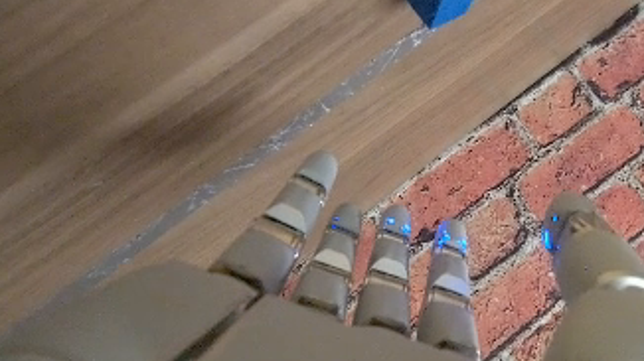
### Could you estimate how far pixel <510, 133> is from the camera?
about 0.505 m

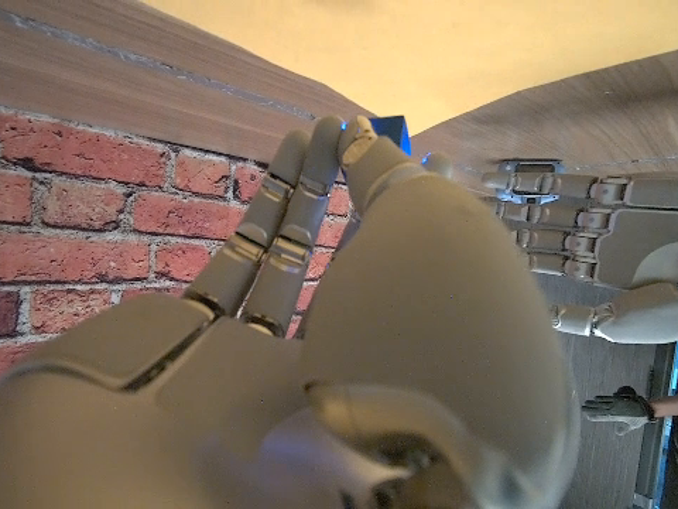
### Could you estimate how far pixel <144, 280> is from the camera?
about 0.504 m

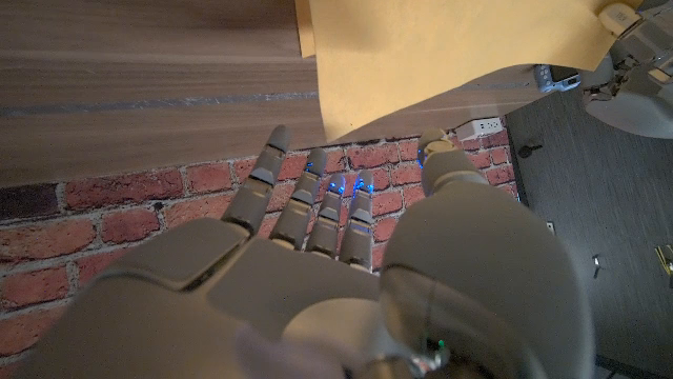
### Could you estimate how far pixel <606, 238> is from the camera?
about 1.427 m

